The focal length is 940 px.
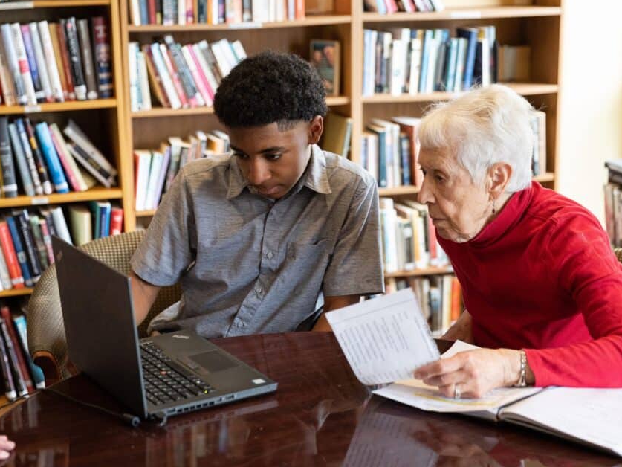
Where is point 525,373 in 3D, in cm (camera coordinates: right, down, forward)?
(34, 22, 149)

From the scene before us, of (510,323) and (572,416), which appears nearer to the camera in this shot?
(572,416)

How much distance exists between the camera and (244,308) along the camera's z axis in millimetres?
2077

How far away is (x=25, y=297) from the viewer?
3420 millimetres

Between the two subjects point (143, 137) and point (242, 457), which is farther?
point (143, 137)

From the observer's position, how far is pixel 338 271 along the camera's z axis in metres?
2.05

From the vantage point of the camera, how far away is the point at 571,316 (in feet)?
5.84

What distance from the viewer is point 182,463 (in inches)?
53.0

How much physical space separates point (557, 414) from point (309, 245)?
80cm

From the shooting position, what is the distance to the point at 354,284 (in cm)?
204

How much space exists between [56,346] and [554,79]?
7.55 feet

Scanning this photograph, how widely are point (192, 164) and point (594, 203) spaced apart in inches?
92.5

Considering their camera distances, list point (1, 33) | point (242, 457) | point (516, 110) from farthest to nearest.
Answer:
point (1, 33)
point (516, 110)
point (242, 457)

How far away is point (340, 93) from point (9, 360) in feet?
5.02

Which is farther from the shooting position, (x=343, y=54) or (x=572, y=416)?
(x=343, y=54)

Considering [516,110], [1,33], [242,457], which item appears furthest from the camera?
[1,33]

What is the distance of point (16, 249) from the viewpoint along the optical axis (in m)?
3.25

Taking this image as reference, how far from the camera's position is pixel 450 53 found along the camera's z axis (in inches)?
139

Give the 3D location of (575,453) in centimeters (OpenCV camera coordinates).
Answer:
(37, 31, 132)

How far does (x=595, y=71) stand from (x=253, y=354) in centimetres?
259

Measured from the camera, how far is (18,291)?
3.26 m

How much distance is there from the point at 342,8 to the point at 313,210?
1546 millimetres

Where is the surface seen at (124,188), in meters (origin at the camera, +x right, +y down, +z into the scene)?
(-0.65, -0.16, 3.28)
